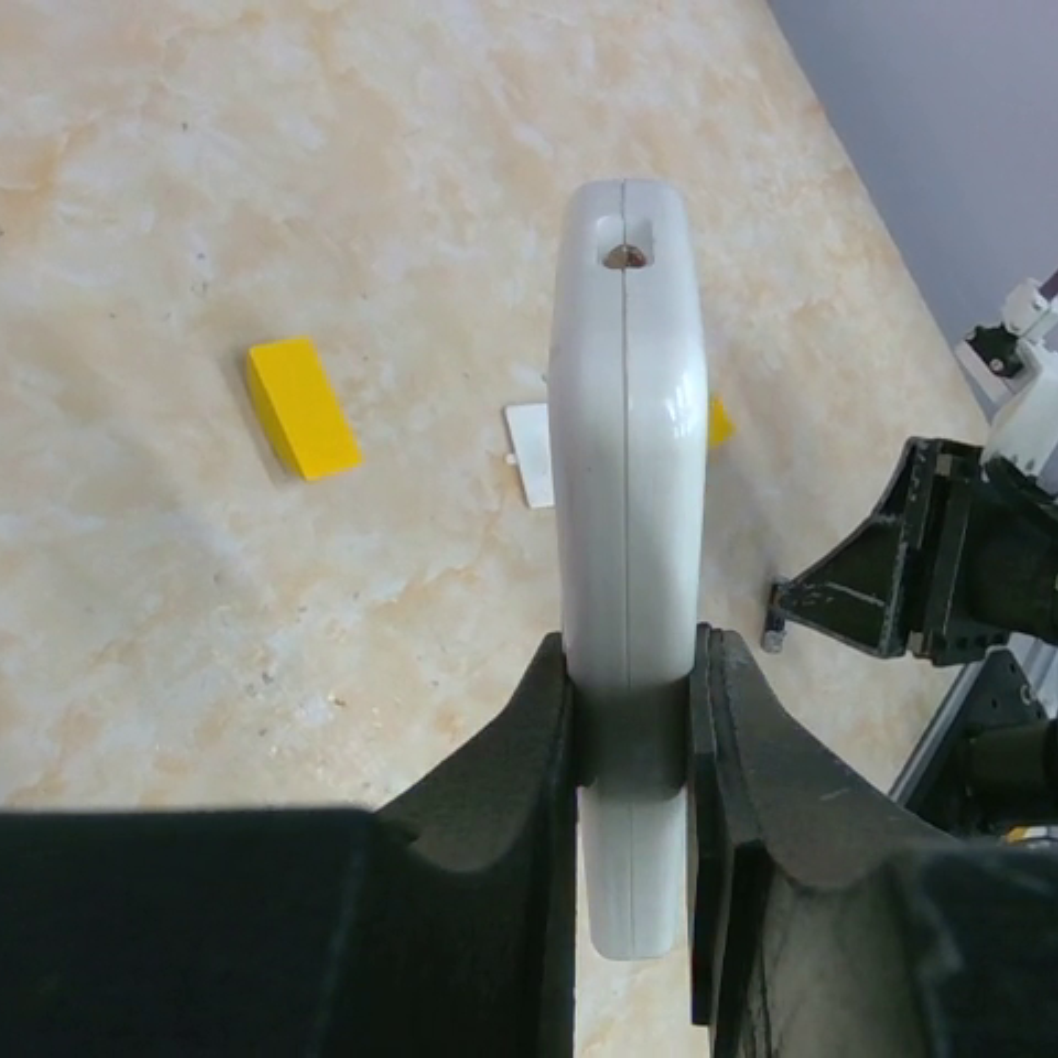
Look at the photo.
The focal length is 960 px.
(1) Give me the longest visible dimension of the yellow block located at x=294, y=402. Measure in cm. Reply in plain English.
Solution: 5.2 centimeters end to end.
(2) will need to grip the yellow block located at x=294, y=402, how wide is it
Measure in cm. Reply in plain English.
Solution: My estimate is 2.7 centimeters.
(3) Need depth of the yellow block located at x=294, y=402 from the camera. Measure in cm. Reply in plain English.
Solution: Roughly 35.4 centimeters.
